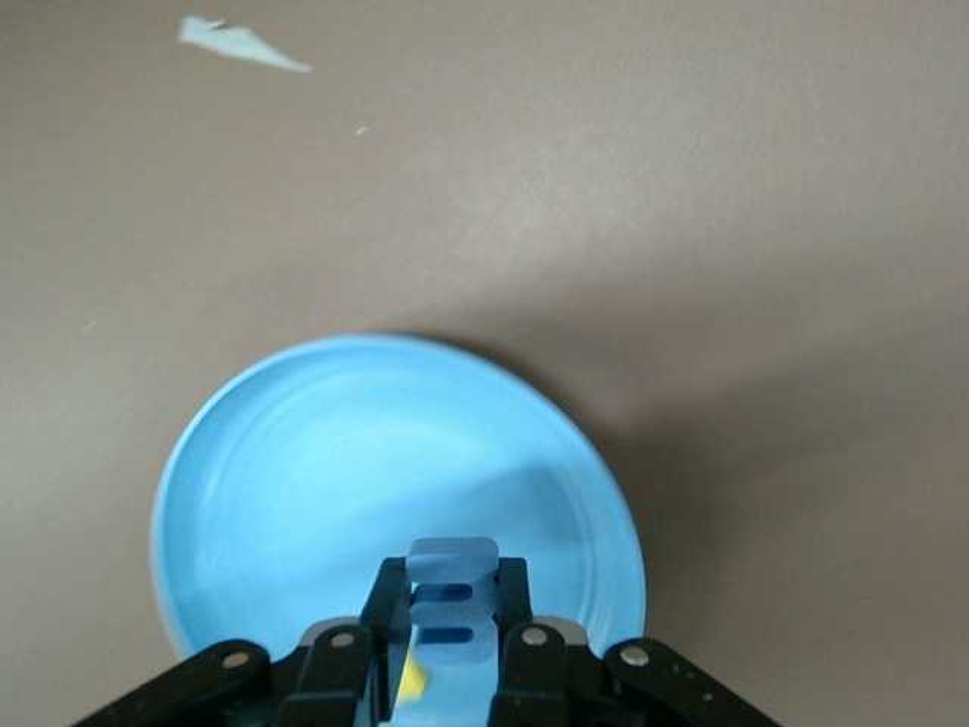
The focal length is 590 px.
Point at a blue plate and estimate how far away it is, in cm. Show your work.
Location: (352, 447)
Edge pixels: (156, 500), (618, 489)
Size in the image = √((618 - 156)² + (500 - 489)²) = 462 px
Physical size ≈ 17.9 cm
Distance = focal length · physical size / size in the image = 590 · 17.9 / 462 = 22.9 cm
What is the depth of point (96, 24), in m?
0.230
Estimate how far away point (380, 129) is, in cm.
22.1
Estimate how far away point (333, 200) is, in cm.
22.8
